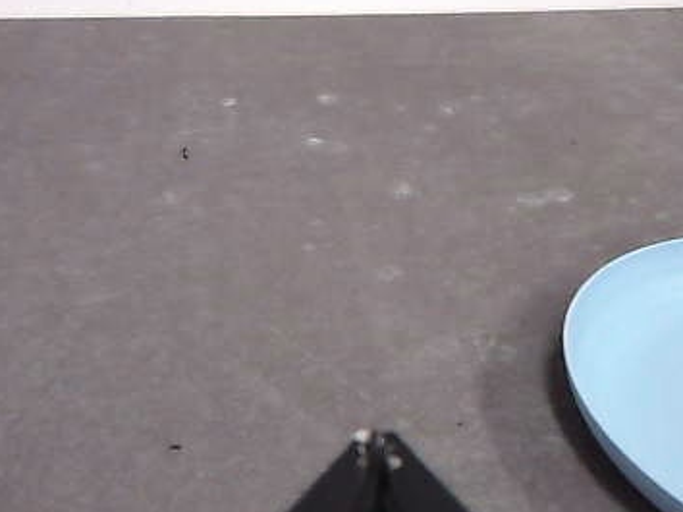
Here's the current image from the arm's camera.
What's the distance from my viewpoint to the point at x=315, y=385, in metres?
0.329 metres

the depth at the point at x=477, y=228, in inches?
17.3 inches

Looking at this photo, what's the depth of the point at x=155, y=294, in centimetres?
38.0 centimetres

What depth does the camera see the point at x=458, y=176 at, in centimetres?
49.1 centimetres

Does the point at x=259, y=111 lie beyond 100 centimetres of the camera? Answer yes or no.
no

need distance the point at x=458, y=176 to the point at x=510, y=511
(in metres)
0.249 metres

